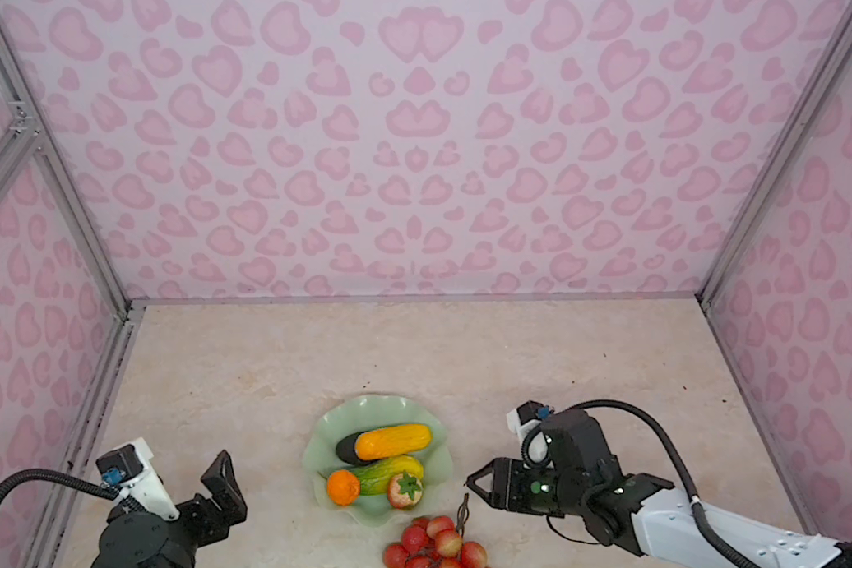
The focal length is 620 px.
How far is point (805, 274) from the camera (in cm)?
100.8
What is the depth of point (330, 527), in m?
0.929
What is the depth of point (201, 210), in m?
1.107
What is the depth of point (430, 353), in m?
1.152
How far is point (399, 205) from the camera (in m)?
1.107
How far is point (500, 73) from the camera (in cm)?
93.7
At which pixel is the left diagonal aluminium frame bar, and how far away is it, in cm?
(20, 140), 90.4 cm
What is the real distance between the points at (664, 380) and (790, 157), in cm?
41.5
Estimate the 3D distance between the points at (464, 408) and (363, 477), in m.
0.239
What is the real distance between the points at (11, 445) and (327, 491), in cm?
48.9
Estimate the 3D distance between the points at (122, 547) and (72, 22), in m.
0.748
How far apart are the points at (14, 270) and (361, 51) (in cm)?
62.6
